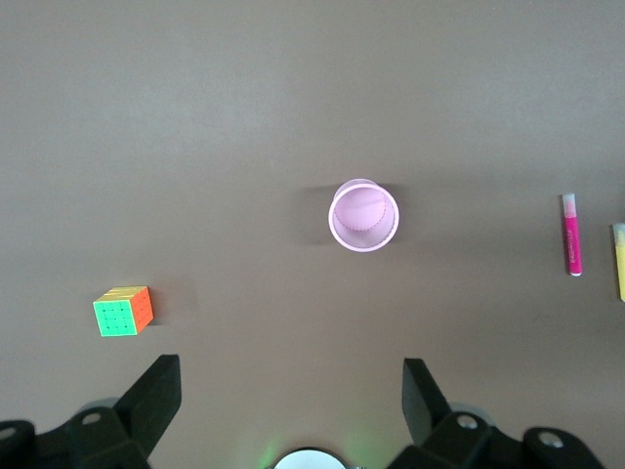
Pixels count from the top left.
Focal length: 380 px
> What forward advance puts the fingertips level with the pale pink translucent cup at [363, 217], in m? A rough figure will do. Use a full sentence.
The gripper's remaining advance to be level with the pale pink translucent cup at [363, 217] is 0.42 metres.
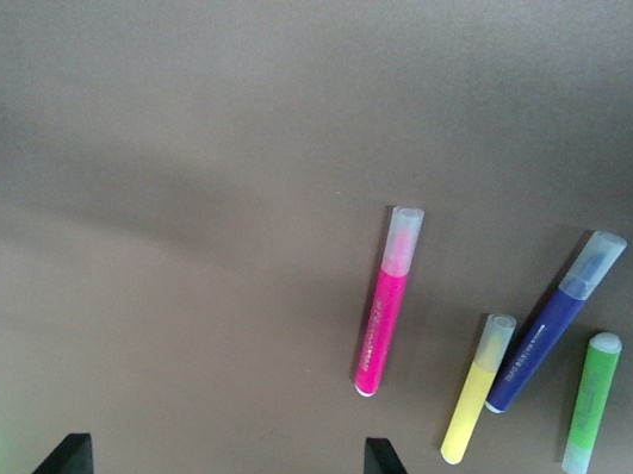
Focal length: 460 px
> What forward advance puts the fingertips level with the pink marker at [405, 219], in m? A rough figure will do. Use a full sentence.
The gripper's remaining advance to be level with the pink marker at [405, 219] is 0.08 metres.
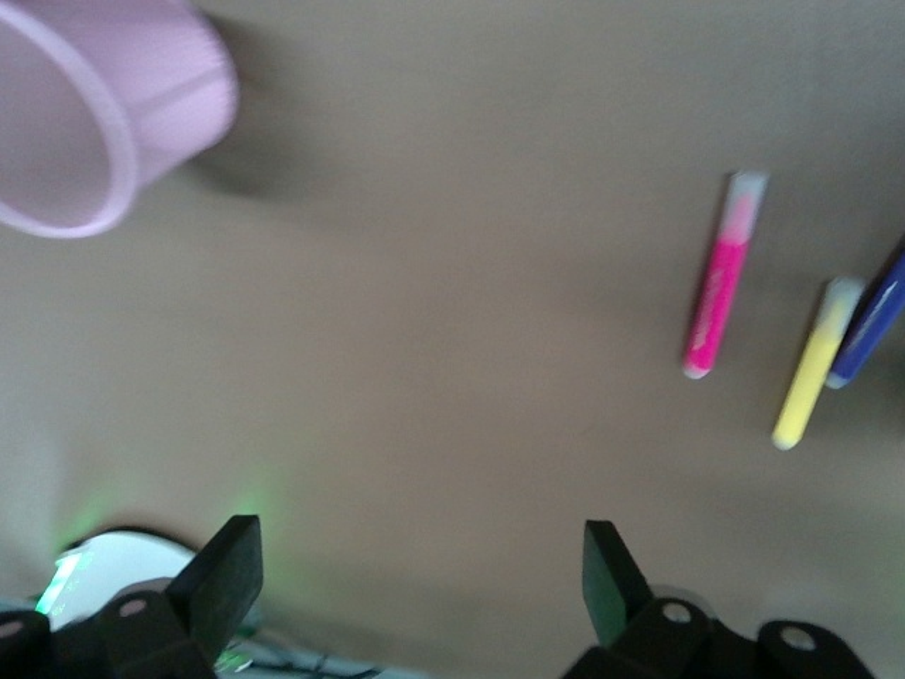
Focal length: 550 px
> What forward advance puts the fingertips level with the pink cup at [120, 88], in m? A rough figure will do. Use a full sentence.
The gripper's remaining advance to be level with the pink cup at [120, 88] is 0.05 metres.
